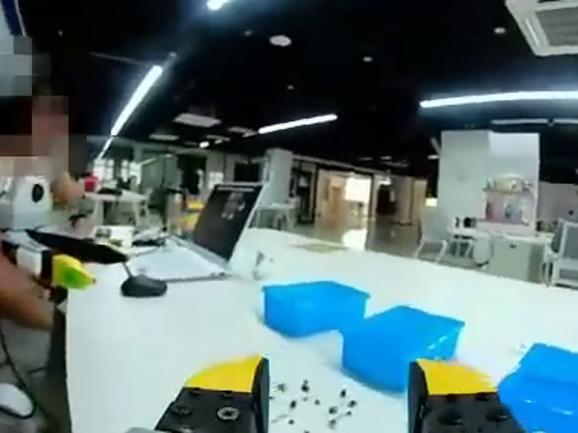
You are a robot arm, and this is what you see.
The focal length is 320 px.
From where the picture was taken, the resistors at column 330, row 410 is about 29.0 cm away.
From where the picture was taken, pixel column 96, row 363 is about 31.6 cm away.
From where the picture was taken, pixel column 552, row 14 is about 131.2 cm away.
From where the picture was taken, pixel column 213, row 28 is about 290.9 cm away.
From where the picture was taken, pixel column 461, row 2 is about 181.4 cm away.
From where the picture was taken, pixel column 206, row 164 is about 538.7 cm away.
